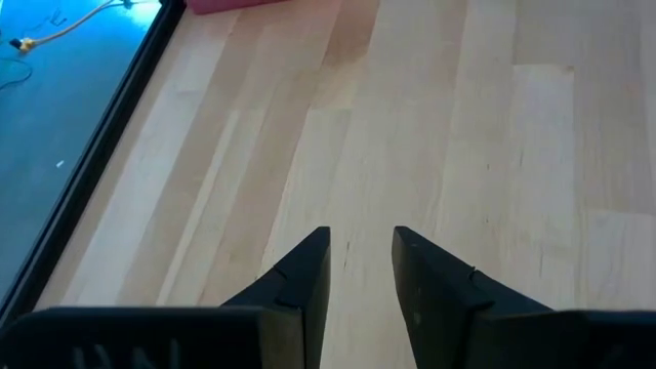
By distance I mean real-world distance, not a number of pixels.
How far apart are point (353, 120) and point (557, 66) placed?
182 mm

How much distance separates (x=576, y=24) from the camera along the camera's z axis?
29.3 cm

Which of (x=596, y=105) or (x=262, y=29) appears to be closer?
(x=596, y=105)

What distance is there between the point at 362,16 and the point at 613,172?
281 millimetres

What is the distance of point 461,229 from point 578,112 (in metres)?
0.135

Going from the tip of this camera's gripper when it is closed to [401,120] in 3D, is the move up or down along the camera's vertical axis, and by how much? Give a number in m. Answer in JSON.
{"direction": "up", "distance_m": 0.081}

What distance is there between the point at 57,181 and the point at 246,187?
1.881 m

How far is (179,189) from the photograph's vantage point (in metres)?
0.344

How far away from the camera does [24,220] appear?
5.320 ft

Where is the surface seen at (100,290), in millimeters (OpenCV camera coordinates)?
(-223, 100, 319)

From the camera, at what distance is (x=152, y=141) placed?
384mm

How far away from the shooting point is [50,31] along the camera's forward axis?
2300 millimetres

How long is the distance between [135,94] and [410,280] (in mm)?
450

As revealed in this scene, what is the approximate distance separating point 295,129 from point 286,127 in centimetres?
1.1

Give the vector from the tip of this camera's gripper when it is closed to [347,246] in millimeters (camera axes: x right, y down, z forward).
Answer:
(4, 29, 161)

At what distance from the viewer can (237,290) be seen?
0.281 metres

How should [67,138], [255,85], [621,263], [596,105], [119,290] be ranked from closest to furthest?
[621,263] → [596,105] → [119,290] → [255,85] → [67,138]

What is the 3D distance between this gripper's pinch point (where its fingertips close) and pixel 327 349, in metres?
0.167

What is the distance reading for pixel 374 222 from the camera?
0.896 ft

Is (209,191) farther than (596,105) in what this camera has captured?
Yes

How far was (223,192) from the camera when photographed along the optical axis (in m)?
0.327

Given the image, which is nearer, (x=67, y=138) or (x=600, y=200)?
(x=600, y=200)

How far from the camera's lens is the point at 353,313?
0.249 metres

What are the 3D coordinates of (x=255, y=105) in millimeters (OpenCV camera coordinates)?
(-82, -90, 362)

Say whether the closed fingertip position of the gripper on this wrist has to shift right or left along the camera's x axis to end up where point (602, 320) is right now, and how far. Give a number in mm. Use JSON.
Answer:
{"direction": "right", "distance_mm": 19}

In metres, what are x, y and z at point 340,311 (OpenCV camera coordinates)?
(0.008, 0.094, 0.252)

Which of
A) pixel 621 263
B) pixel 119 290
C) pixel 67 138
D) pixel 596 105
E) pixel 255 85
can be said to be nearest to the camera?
pixel 621 263
